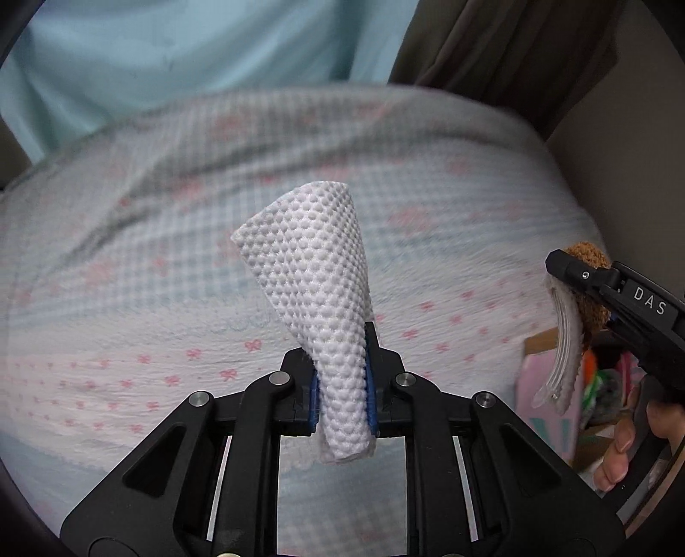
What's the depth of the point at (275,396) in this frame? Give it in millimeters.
69 millimeters
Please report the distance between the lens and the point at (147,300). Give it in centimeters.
22.4 centimeters
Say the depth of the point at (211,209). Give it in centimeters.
28.2 centimeters
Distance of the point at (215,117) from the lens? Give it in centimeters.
29.3 centimeters
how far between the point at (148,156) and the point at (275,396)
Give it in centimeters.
37.4 centimeters
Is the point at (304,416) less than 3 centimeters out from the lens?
No
